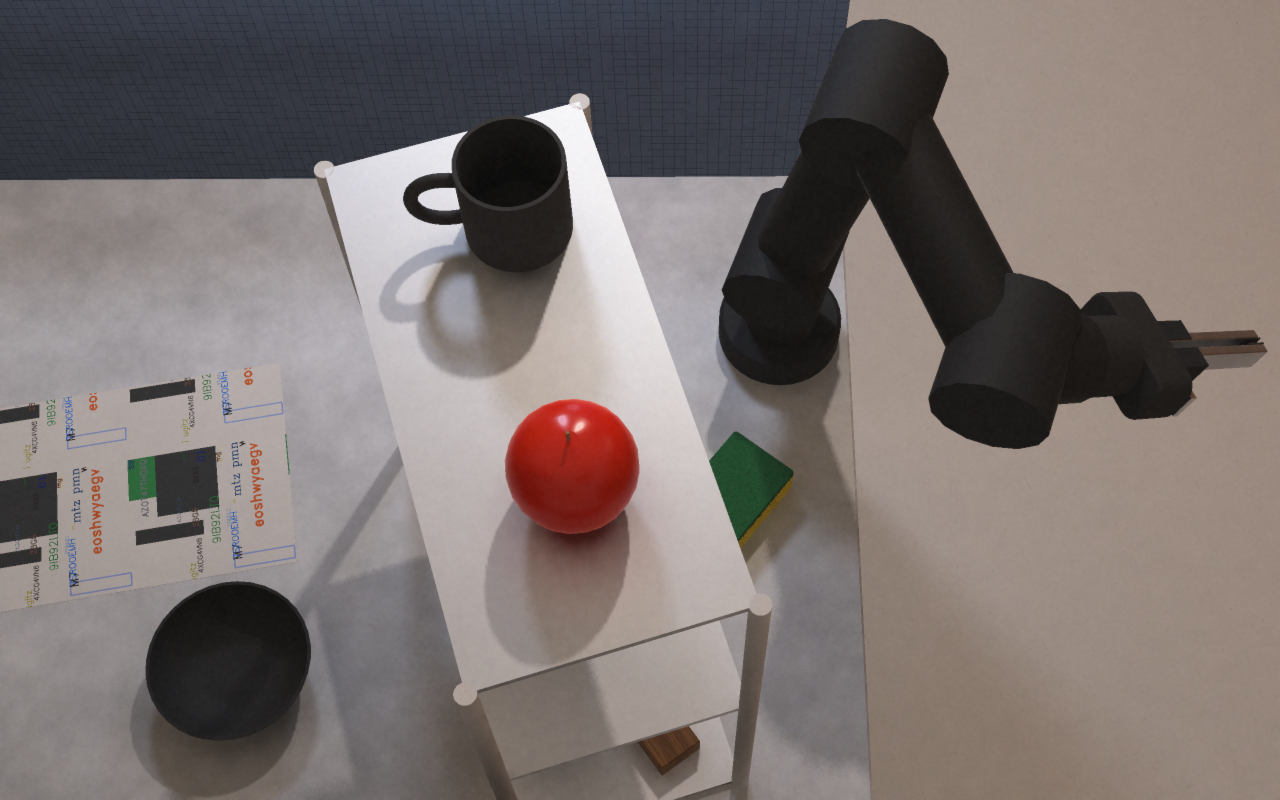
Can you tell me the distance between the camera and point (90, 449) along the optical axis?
1607mm

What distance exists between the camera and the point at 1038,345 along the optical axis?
1197mm

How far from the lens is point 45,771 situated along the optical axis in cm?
146.8

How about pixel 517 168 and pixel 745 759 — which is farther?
pixel 745 759

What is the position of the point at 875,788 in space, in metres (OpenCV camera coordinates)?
(0.331, 0.546, 2.373)

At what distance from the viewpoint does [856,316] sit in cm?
271.4

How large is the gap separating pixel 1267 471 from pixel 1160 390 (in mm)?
1436

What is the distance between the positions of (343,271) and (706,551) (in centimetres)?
74.0

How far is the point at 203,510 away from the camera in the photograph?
1.575 meters

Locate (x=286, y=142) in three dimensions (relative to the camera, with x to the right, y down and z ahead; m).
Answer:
(-0.411, -0.299, 1.964)

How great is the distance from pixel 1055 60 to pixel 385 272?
6.697ft

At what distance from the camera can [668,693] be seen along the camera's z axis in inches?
49.40

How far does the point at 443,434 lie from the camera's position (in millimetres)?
1112

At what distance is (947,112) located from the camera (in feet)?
9.478

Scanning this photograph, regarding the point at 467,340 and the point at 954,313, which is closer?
the point at 467,340

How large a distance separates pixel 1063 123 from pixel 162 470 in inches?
71.43

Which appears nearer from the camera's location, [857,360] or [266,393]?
[266,393]
